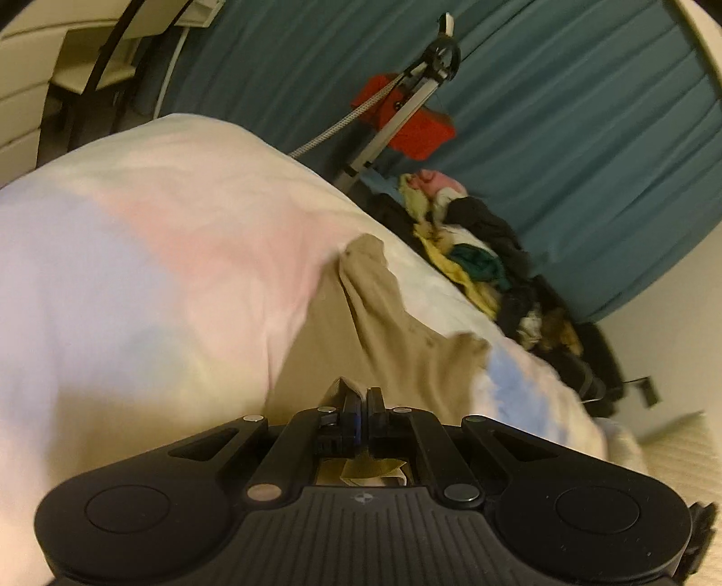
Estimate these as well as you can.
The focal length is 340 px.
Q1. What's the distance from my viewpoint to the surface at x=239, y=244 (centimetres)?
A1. approximately 34.4 cm

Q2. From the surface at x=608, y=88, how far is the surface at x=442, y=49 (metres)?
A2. approximately 1.072 m

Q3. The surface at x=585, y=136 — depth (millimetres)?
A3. approximately 1199 mm

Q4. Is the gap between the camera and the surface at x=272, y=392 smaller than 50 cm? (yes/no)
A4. yes

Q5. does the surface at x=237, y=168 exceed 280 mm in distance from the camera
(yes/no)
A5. yes

